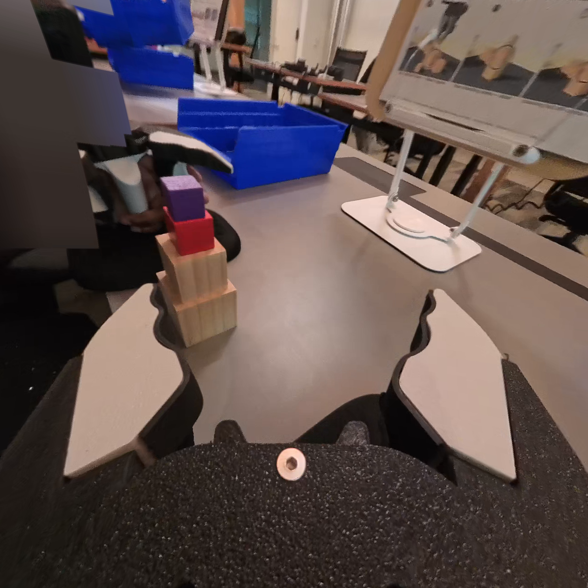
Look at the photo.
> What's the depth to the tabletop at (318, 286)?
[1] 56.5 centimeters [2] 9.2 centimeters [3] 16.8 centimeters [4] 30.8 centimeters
[4] 30.8 centimeters
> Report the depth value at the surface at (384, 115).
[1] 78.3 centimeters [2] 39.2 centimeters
[2] 39.2 centimeters
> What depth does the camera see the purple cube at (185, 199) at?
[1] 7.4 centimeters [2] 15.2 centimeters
[2] 15.2 centimeters
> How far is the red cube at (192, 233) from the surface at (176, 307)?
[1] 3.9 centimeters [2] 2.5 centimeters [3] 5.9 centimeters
[3] 5.9 centimeters
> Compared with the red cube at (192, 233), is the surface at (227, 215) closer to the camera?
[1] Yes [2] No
[2] No
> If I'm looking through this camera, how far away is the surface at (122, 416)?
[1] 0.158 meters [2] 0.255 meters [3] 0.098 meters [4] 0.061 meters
[4] 0.061 meters
